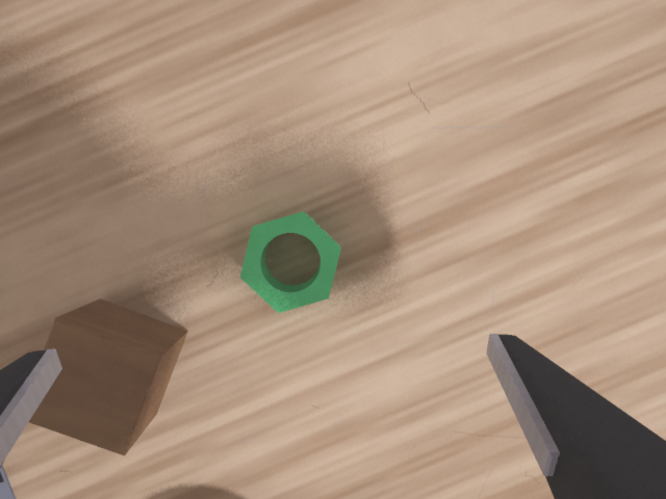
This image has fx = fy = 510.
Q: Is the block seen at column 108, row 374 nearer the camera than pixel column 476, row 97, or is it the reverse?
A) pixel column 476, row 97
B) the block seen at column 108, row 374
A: B
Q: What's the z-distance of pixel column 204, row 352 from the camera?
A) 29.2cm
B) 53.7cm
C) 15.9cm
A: C
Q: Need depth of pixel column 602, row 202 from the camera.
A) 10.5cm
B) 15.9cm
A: B
